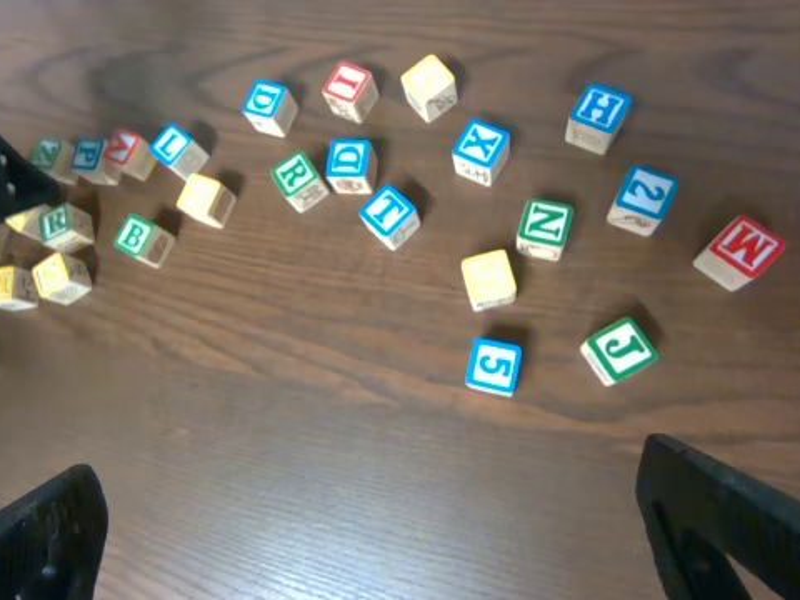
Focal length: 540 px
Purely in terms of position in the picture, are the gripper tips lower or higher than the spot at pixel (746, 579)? In the picture, the gripper tips appear higher than the spot at pixel (746, 579).
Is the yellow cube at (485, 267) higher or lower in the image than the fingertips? The yellow cube at (485, 267) is higher in the image.
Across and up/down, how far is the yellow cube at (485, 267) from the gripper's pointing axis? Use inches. The gripper should go 3.3 inches right and 2.3 inches down.
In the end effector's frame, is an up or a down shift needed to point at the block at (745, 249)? In the gripper's own frame, the vertical direction toward the block at (745, 249) is down.
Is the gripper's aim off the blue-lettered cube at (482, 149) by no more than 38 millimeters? No.
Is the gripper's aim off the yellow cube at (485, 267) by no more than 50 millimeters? No.
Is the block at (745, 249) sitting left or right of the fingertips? Right for the block at (745, 249).
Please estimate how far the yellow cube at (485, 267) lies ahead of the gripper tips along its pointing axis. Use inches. 10.2 inches forward.
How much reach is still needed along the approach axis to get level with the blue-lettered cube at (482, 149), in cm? That'd be 31.3 centimeters.
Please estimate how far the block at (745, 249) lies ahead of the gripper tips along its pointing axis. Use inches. Approximately 9.1 inches.
